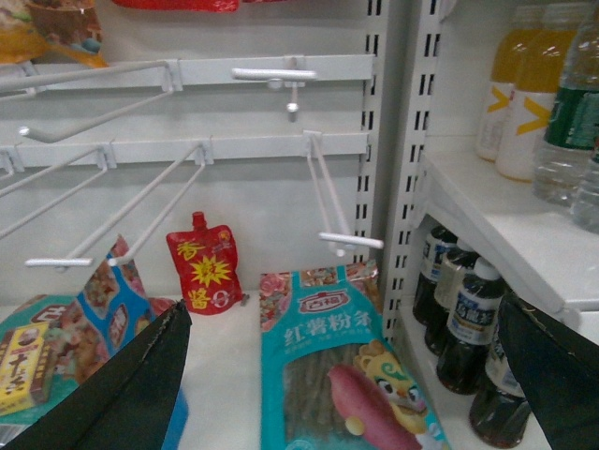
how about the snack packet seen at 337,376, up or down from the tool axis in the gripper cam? down
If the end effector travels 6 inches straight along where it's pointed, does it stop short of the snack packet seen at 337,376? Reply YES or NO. YES
